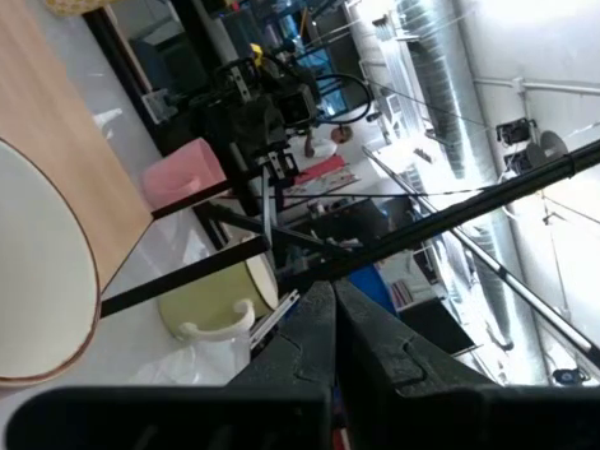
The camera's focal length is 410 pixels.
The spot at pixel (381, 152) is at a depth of 15.7 ft.
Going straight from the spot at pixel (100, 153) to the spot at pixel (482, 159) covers 15.9 ft.
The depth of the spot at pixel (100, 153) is 1.3 ft.
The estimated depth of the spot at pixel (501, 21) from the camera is 12.4 ft.
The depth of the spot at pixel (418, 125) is 15.4 ft.
